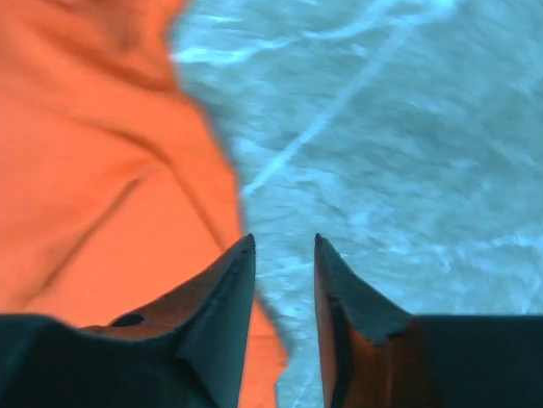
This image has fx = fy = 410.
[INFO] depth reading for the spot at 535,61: 0.239 m.
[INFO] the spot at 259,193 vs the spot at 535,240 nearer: The spot at 259,193.
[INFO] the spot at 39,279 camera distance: 0.258 m.
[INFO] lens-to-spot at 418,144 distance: 0.253 m.
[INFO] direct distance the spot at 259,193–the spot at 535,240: 0.220 m.
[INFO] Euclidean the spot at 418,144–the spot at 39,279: 0.250 m.
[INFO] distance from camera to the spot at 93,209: 0.237 m.
